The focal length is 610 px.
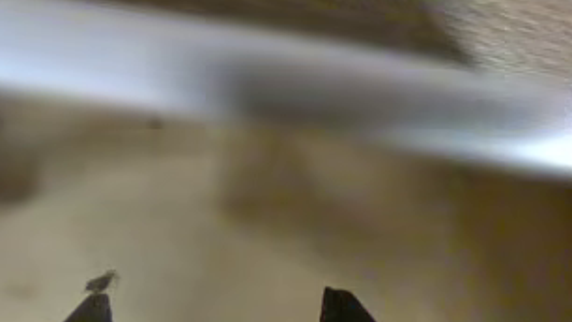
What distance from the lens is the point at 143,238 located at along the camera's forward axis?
123mm

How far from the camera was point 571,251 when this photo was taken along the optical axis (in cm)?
15.0

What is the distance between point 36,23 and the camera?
10.7 centimetres

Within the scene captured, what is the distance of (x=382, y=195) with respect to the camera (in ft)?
0.447

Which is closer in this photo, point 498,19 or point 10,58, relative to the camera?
point 10,58

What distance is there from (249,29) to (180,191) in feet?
0.117

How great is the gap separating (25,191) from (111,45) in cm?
3.3

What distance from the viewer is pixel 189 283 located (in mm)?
128

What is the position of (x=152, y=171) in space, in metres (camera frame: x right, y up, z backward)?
(-0.027, -0.002, -0.120)

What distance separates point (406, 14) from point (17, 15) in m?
0.078

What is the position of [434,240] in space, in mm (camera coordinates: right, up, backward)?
(32, -17, -142)

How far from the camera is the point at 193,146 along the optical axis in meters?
0.121

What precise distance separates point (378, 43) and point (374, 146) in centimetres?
2.2

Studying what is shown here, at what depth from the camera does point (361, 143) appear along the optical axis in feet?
0.433

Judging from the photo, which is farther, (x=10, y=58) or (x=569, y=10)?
(x=569, y=10)

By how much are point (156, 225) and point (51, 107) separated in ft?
0.104

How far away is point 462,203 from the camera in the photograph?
0.466 feet

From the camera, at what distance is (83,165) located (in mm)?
116

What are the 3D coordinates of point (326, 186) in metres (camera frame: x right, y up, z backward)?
(0.008, -0.005, -0.132)

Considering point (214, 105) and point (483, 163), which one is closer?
point (214, 105)
